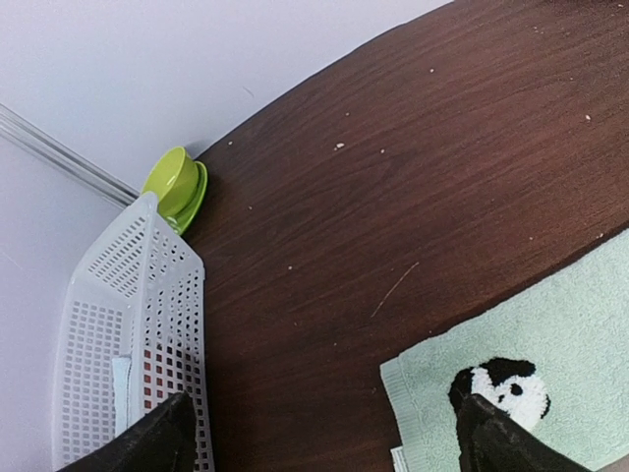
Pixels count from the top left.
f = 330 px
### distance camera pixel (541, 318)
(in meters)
0.179 meters

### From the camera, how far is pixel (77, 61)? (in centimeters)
33.9 centimeters

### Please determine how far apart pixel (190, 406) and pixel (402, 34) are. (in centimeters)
47.1 centimeters

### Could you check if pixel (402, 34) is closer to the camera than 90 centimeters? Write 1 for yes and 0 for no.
1

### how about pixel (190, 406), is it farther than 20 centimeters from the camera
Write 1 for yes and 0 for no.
0

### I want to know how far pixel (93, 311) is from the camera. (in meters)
0.407 meters

